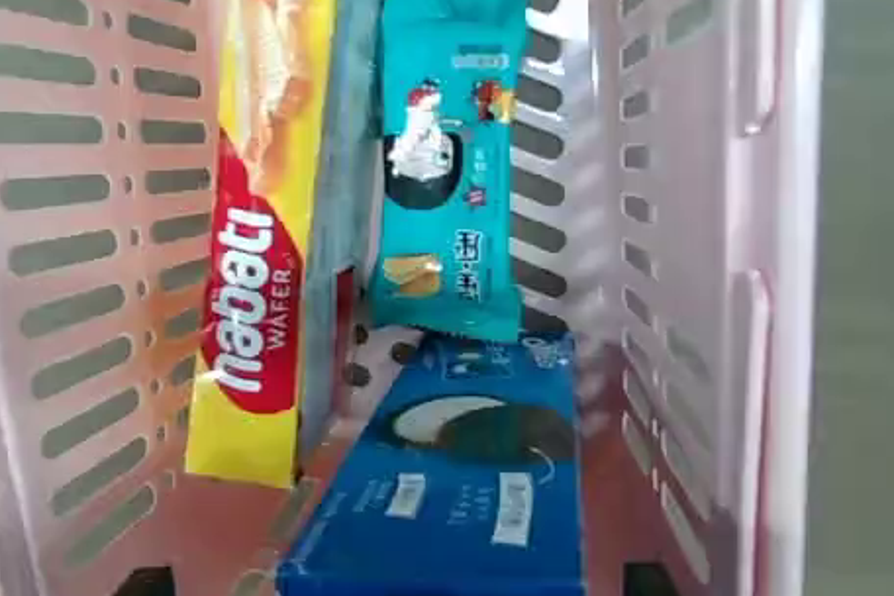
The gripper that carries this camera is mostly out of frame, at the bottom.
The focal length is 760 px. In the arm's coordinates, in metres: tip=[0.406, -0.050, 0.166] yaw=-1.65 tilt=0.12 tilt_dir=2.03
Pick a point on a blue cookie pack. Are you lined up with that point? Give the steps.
Blue cookie pack: at (447, 557)
Going straight down, the gripper lands at: (408, 569)
Error right in the image ≈ 0.009 m
Error up in the image ≈ 0.008 m
Image right, in the arm's axes = (cos(yaw), sin(yaw)) = (cos(-1.65), sin(-1.65)) = (-0.079, -0.997)
Image up, in the arm's axes = (-sin(yaw), cos(yaw)) = (0.997, -0.079)
Move = error right × image right + error up × image up = 0.009 × (-0.079, -0.997) + 0.008 × (0.997, -0.079) = (0.007, -0.010) m
Goal = tip + move = (0.406, -0.050) + (0.007, -0.010) = (0.413, -0.060) m
Distance to move = √(0.007² + (-0.010)²) = 0.012 m
Lined up (within 0.02 m)? 0.012 < 0.02, so yes
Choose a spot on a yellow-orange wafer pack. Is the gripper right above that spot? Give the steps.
Yellow-orange wafer pack: at (273, 222)
Going straight down, the gripper lands at: (408, 569)
Error right in the image ≈ -0.046 m
Error up in the image ≈ 0.067 m
Image right, in the arm's axes = (cos(yaw), sin(yaw)) = (cos(-1.65), sin(-1.65)) = (-0.079, -0.997)
Image up, in the arm's axes = (-sin(yaw), cos(yaw)) = (0.997, -0.079)
Move = error right × image right + error up × image up = -0.046 × (-0.079, -0.997) + 0.067 × (0.997, -0.079) = (0.070, 0.041) m
Goal = tip + move = (0.406, -0.050) + (0.070, 0.041) = (0.476, -0.009) m
Distance to move = √(0.070² + 0.041²) = 0.081 m
Lined up (within 0.02 m)? 0.081 ≥ 0.02, so no
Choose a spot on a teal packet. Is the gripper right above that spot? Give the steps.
Teal packet: at (447, 183)
Going straight down, the gripper lands at: (408, 569)
Error right in the image ≈ -0.005 m, ignoring height (the point only appears right of the landing spot because of the viewpoint)
Error up in the image ≈ 0.075 m
Image right, in the arm's axes = (cos(yaw), sin(yaw)) = (cos(-1.65), sin(-1.65)) = (-0.079, -0.997)
Image up, in the arm's axes = (-sin(yaw), cos(yaw)) = (0.997, -0.079)
Move = error right × image right + error up × image up = -0.005 × (-0.079, -0.997) + 0.075 × (0.997, -0.079) = (0.075, -0.001) m
Goal = tip + move = (0.406, -0.050) + (0.075, -0.001) = (0.481, -0.051) m
Distance to move = √(0.075² + (-0.001)²) = 0.075 m
Lined up (within 0.02 m)? 0.075 ≥ 0.02, so no
